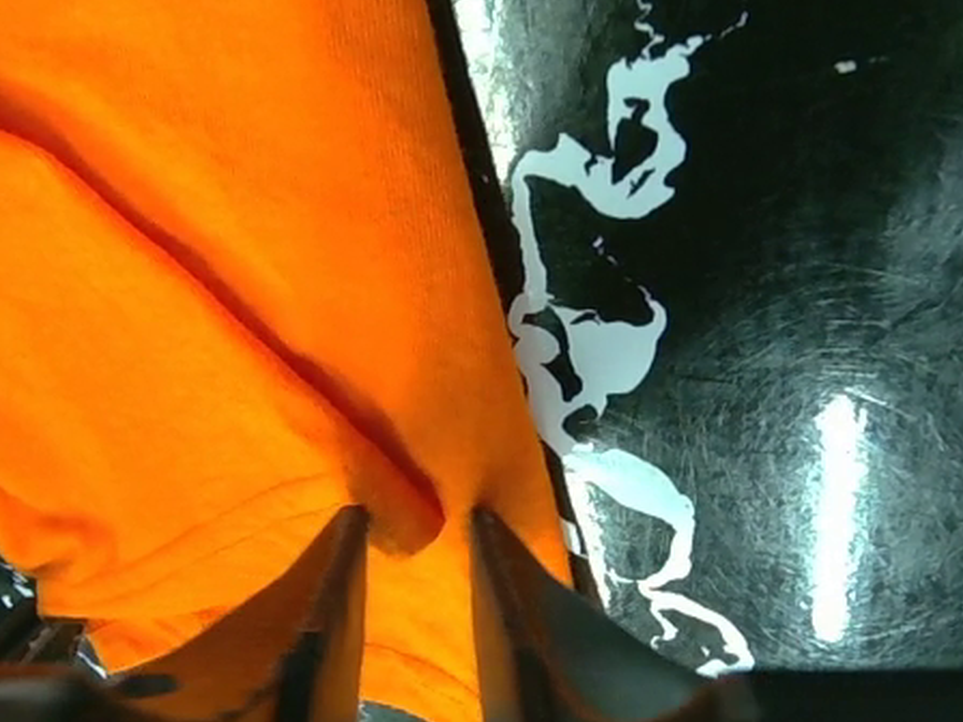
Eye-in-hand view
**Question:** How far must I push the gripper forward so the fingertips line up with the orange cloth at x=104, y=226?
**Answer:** 27 mm

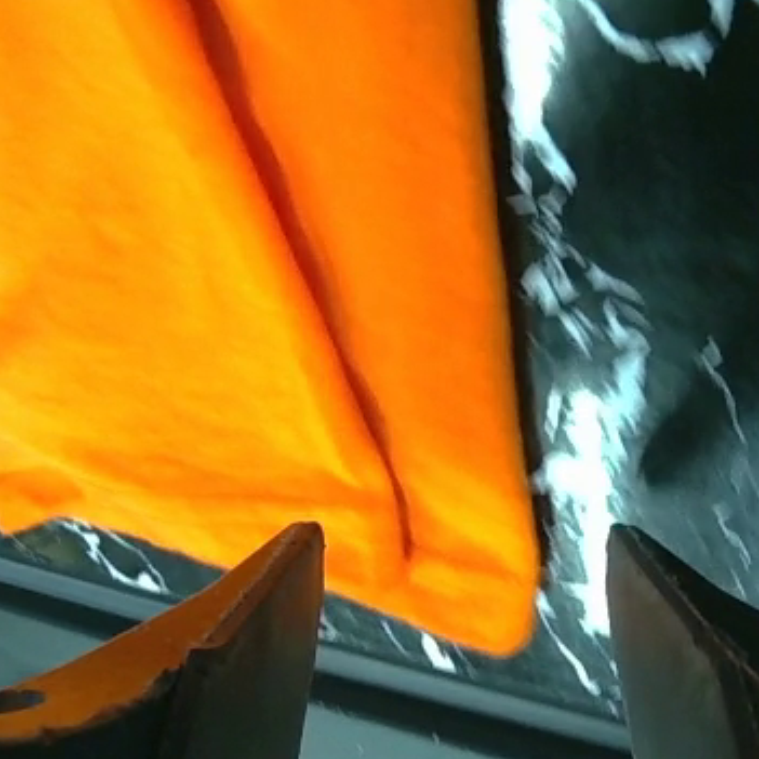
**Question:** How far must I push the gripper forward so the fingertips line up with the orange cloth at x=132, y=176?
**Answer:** 37 mm

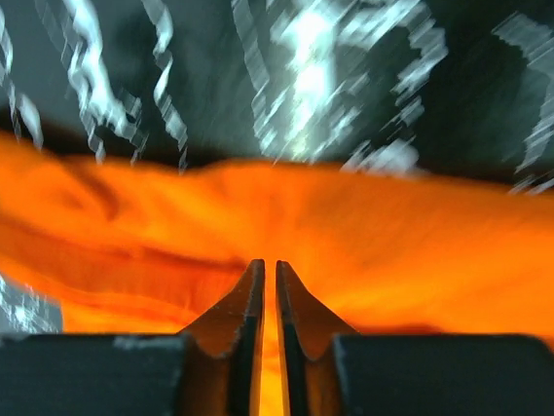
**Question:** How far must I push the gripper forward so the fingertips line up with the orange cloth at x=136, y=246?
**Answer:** 33 mm

